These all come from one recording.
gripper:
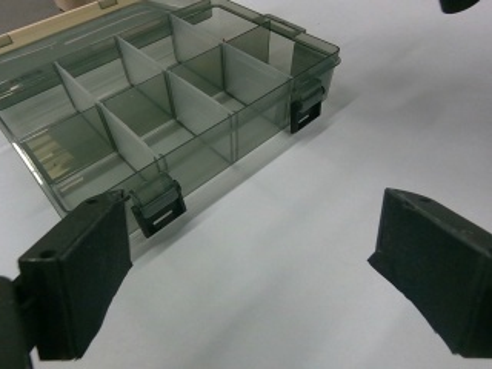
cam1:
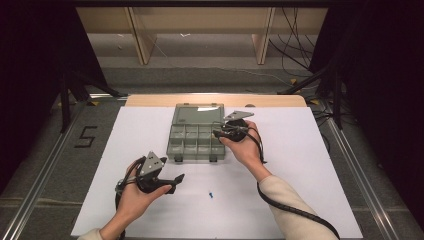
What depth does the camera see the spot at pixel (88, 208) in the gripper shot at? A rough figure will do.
Roughly 3 inches.

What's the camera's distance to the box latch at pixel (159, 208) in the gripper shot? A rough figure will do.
Roughly 7 inches.

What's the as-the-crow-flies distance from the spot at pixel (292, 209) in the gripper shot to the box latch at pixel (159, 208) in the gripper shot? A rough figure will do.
Roughly 3 inches.

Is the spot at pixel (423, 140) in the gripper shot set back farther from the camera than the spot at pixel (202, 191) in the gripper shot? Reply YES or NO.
YES.

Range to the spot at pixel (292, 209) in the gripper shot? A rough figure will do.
Roughly 8 inches.

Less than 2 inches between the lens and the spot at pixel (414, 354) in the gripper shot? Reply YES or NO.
NO.

